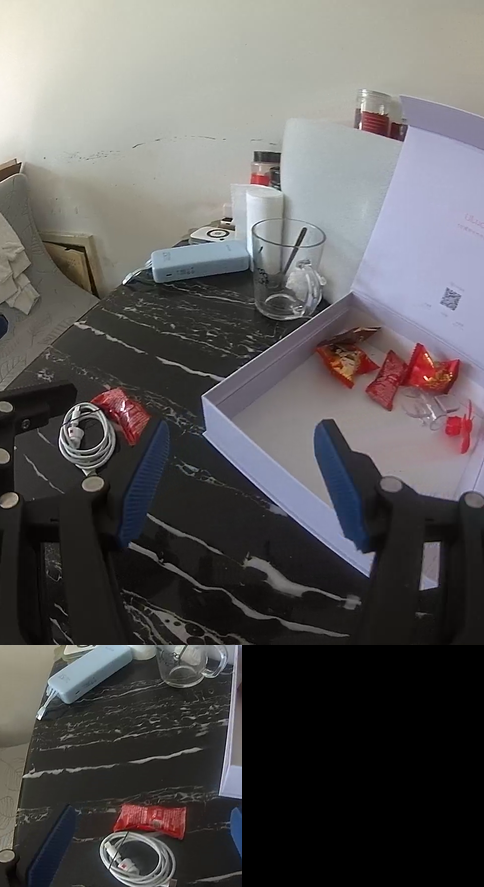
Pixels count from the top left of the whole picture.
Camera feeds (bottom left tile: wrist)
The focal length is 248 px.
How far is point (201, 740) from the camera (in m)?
0.315
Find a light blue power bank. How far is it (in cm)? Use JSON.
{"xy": [90, 671], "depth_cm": 39.3}
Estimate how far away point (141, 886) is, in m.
0.201
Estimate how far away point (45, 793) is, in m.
0.291
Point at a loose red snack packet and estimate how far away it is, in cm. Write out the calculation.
Pixel: (150, 820)
Edges: (119, 814), (186, 823)
Size in the image = √((186 − 119)² + (823 − 814)²) = 68 px
True size ≈ 7.1 cm
Distance from the camera = focal length × true size / size in the image = 248 × 7.1 / 68 = 25.9 cm
